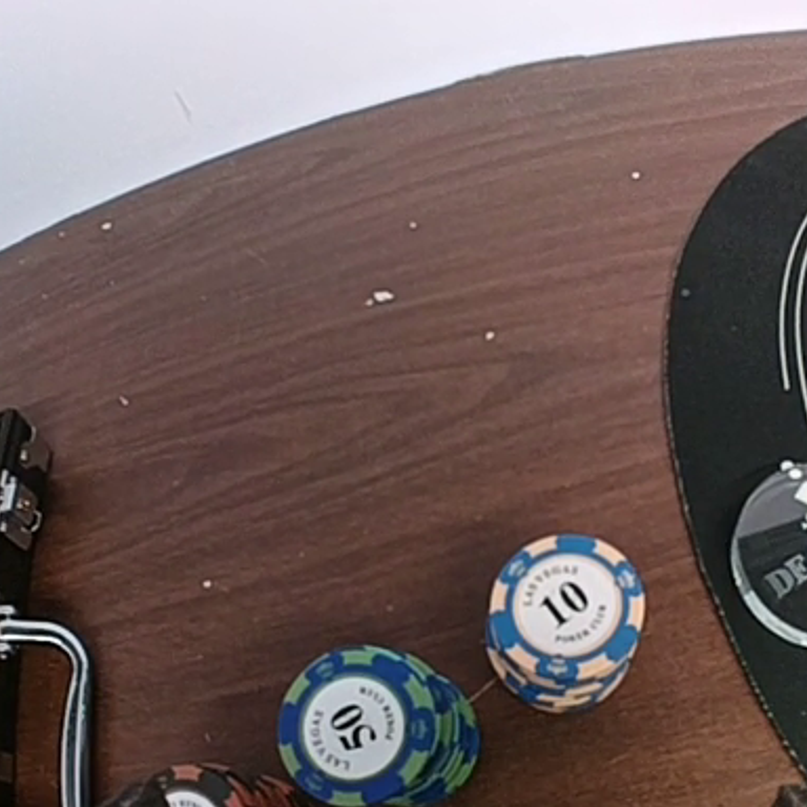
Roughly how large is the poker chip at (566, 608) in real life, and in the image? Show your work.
True size ≈ 4.8 cm
Edges: (550, 710), (579, 536)
Apparent size = √((579 − 550)² + (710 − 536)²) = 176 px
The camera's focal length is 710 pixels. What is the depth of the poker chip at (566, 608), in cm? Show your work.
Distance from the camera = focal length × true size ÷ apparent size = 710 × 4.8 ÷ 176 = 19.4 cm
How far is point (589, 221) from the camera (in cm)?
30.5
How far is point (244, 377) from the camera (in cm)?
29.1
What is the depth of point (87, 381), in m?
0.311
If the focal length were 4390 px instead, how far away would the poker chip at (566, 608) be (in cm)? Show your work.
Distance from the camera = focal length × true size ÷ apparent size = 4390 × 4.8 ÷ 176 = 119.7 cm
